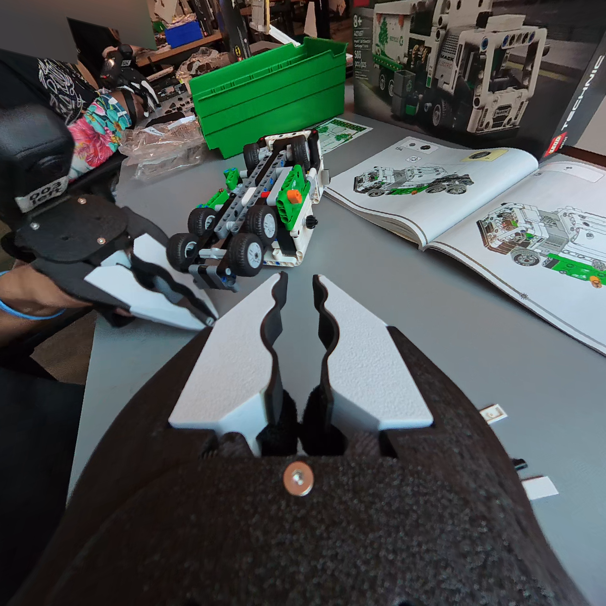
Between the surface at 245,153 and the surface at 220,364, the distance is 254 millimetres.
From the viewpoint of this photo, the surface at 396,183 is 328 millimetres away.
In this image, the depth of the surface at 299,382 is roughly 203 millimetres.
